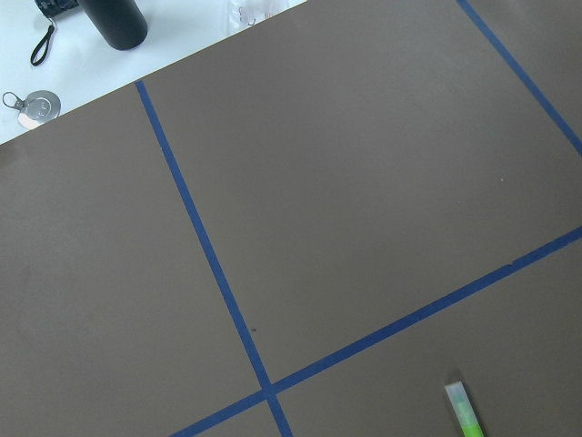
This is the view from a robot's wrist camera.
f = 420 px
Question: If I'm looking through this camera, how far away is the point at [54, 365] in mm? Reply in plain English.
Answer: 439 mm or so.

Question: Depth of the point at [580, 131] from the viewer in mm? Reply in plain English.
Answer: The depth is 454 mm.

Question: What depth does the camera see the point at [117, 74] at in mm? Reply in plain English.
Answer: Estimated at 663 mm.

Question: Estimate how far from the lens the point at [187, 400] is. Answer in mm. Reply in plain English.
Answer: Close to 415 mm.

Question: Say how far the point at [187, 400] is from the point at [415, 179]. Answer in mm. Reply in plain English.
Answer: About 326 mm, straight-line.

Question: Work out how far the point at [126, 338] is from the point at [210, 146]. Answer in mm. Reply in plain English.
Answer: approx 230 mm

